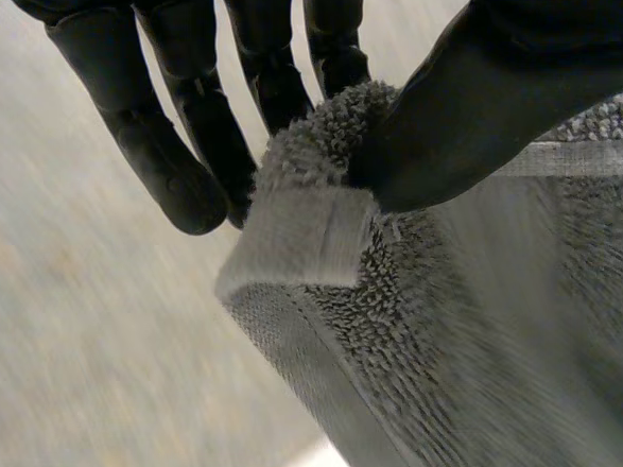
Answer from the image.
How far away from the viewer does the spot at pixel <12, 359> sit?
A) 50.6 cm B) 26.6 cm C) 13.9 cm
A
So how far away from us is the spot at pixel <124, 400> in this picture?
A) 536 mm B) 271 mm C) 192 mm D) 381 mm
A
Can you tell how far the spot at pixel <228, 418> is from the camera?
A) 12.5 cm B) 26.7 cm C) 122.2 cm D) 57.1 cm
D
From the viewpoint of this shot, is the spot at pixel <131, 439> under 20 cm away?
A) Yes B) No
B
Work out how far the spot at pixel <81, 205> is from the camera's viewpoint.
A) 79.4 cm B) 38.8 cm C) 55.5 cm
C
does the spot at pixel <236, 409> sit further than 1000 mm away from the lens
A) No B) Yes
A
